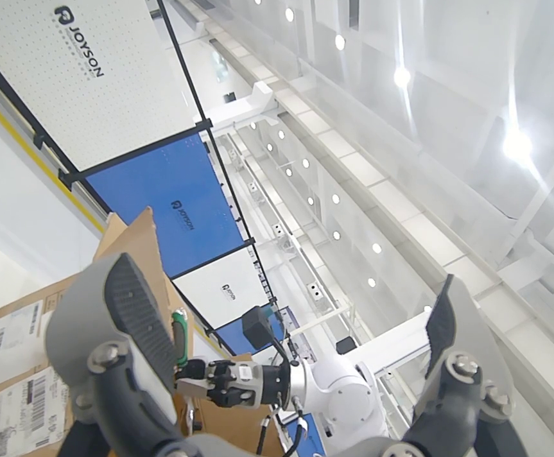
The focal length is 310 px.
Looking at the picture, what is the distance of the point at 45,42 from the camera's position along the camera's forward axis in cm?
185.8

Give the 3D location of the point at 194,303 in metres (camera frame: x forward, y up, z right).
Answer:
(4.046, -1.009, -1.105)

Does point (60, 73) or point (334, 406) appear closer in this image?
point (334, 406)

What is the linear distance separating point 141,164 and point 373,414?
8.523 feet

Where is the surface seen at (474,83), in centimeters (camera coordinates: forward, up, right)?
(414.1, 197.9, 267.0)

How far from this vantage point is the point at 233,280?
4.038 meters

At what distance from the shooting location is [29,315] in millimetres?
318

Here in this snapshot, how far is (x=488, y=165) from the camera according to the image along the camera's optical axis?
4343mm

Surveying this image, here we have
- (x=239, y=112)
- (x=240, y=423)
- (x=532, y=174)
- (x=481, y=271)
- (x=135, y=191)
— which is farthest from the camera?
(x=239, y=112)

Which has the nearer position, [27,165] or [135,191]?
[27,165]

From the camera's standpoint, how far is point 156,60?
215.1 cm

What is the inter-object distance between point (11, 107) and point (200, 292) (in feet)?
8.511

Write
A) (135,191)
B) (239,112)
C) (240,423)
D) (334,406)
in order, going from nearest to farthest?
(334,406)
(240,423)
(135,191)
(239,112)

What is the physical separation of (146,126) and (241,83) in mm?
6930

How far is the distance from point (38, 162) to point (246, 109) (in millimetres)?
6141

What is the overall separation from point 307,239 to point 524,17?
5647 millimetres

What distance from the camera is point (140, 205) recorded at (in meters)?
2.789

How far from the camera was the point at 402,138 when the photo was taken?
5.543 m

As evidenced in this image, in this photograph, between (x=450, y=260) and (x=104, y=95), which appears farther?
(x=450, y=260)

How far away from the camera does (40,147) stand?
2.195 meters

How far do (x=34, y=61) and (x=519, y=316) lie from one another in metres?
6.006

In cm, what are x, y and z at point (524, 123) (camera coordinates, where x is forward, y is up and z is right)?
(374.8, 133.9, 310.8)

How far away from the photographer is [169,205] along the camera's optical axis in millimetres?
2909
